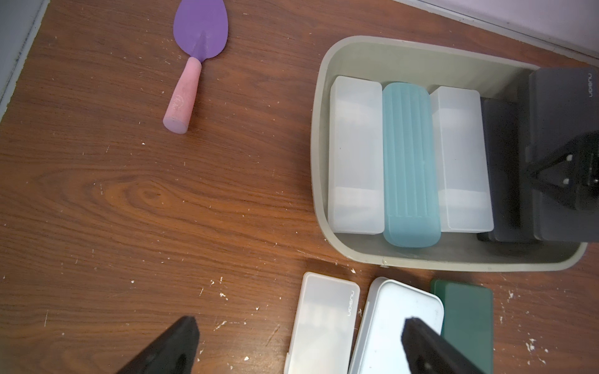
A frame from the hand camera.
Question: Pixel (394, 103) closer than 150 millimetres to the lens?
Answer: no

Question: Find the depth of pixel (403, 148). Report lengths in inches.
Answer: Looks like 11.5 inches.

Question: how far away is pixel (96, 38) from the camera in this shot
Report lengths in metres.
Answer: Approximately 0.289 metres.

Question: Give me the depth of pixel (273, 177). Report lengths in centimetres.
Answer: About 28.9 centimetres from the camera.

